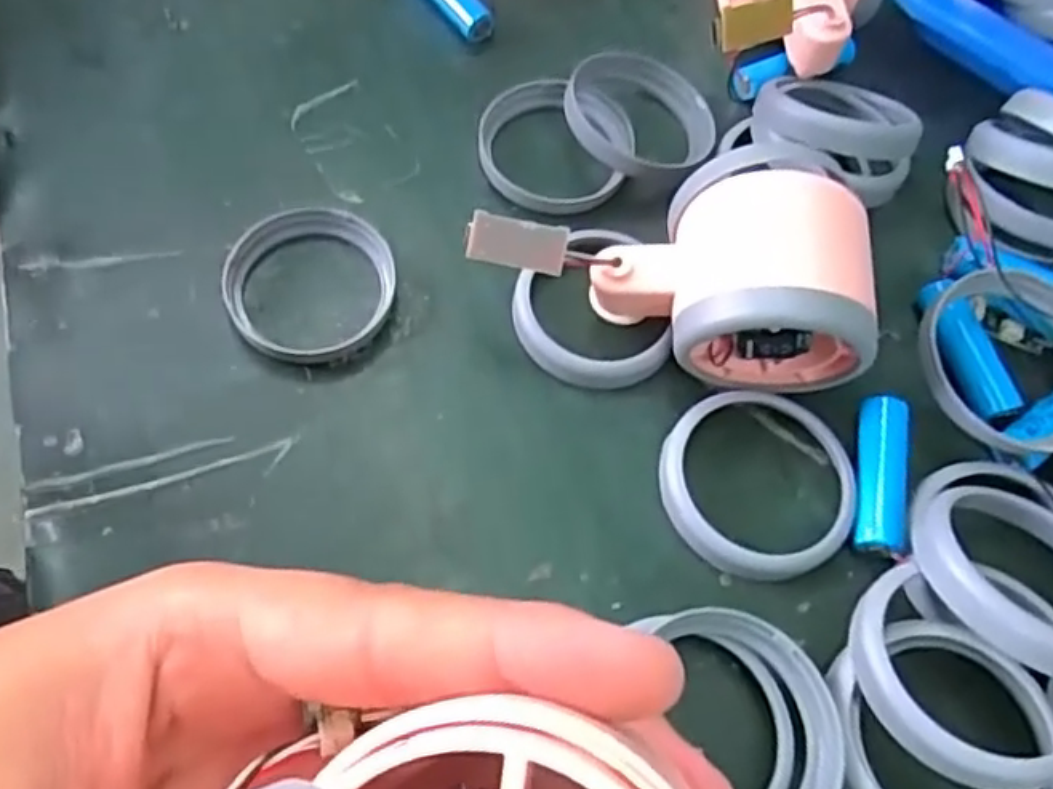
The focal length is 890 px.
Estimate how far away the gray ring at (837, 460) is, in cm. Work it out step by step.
Edge pixels: (657, 483), (855, 483)
Physical size ≈ 6.1 cm
Apparent size = 855 − 657 = 198 px
Depth = focal length × physical size ÷ apparent size = 890 × 6.1 ÷ 198 = 27.4 cm
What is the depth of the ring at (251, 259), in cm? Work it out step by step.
Edge pixels: (220, 287), (397, 287)
Physical size ≈ 6.1 cm
Apparent size = 397 − 220 = 177 px
Depth = focal length × physical size ÷ apparent size = 890 × 6.1 ÷ 177 = 30.7 cm
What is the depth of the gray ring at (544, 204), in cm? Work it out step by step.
Edge pixels: (476, 143), (635, 143)
Physical size ≈ 6.1 cm
Apparent size = 635 − 476 = 159 px
Depth = focal length × physical size ÷ apparent size = 890 × 6.1 ÷ 159 = 34.1 cm
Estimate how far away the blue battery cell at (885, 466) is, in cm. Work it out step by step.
Edge pixels: (886, 395), (881, 554)
Physical size ≈ 4.9 cm
Apparent size = √((886 − 881)² + (554 − 395)²) = 159 px
Depth = focal length × physical size ÷ apparent size = 890 × 4.9 ÷ 159 = 27.4 cm
